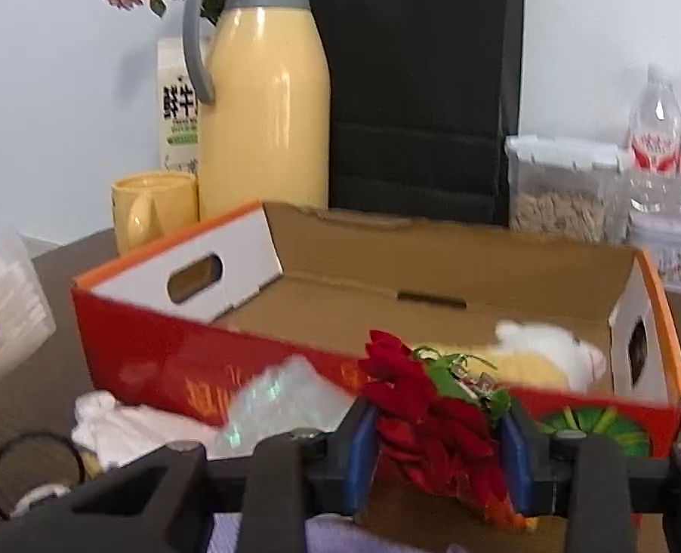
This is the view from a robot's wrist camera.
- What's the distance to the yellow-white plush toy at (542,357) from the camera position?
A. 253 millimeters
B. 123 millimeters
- A. 253 millimeters
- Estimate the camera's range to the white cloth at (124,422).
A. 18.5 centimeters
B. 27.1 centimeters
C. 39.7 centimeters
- B. 27.1 centimeters
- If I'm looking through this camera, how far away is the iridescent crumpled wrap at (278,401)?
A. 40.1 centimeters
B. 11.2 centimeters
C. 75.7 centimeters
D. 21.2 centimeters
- D. 21.2 centimeters
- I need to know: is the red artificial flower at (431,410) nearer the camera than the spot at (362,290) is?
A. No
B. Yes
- B. Yes
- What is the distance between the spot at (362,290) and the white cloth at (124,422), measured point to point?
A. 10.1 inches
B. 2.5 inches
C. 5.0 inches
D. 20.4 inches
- A. 10.1 inches
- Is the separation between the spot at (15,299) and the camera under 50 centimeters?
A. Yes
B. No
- A. Yes
